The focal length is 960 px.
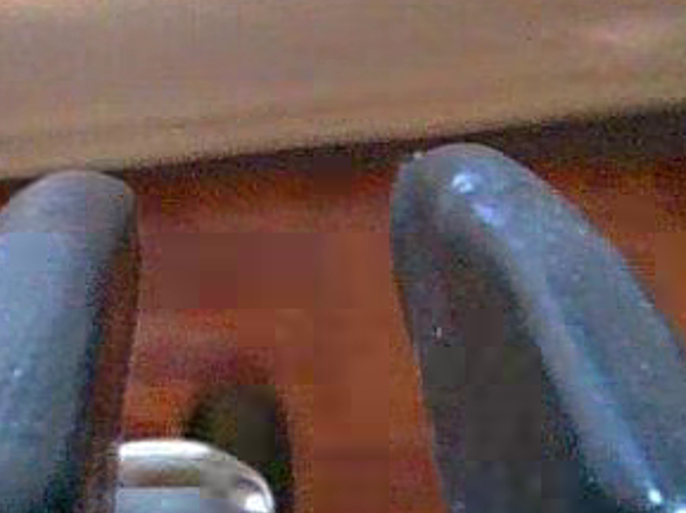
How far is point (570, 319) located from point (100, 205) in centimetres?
4.1

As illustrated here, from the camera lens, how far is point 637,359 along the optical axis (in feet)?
0.214

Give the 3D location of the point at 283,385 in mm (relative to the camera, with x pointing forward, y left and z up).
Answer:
(670, 45, -92)

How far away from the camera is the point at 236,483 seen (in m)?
0.297

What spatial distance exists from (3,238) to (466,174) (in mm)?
41

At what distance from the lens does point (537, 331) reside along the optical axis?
68mm

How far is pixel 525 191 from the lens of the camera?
82 millimetres

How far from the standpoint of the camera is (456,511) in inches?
3.28

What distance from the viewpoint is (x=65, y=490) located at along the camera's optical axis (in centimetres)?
5.8

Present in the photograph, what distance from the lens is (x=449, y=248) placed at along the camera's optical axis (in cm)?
8.3

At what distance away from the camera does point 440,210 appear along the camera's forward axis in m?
0.086

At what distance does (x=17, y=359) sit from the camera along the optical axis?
0.060 metres

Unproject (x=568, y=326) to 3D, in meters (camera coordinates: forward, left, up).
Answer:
(0.067, -0.015, -0.005)

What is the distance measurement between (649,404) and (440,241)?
2.8 centimetres

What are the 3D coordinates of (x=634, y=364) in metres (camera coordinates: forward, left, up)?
(0.065, -0.019, -0.007)
